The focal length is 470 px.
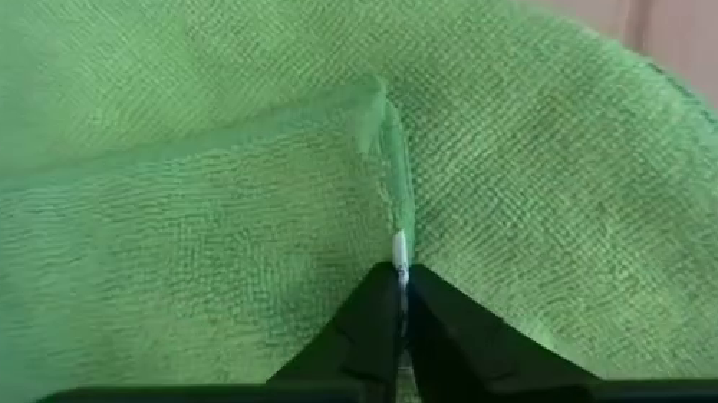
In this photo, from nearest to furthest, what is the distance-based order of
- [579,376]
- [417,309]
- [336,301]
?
[579,376] < [417,309] < [336,301]

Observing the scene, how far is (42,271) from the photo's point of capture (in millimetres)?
120

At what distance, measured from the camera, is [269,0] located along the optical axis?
0.122 metres

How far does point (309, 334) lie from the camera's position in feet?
0.365

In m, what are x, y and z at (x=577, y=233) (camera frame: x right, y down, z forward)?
(0.050, 0.007, 0.107)

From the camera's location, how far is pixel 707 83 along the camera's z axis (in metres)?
0.129

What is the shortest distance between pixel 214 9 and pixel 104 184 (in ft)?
0.176

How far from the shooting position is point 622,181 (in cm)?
10.7

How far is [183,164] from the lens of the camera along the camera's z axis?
0.119m

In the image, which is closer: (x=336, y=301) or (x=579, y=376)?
(x=579, y=376)

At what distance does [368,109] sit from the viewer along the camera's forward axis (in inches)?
4.39

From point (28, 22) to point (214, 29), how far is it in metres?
0.054

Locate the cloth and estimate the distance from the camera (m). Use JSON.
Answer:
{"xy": [513, 191], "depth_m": 0.108}

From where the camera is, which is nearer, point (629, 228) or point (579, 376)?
point (579, 376)

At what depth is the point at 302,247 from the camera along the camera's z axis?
11.4 cm

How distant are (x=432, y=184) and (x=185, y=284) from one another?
0.213ft

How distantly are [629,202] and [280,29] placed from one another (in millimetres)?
95

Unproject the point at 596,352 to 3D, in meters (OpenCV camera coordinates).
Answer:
(0.055, 0.035, 0.107)
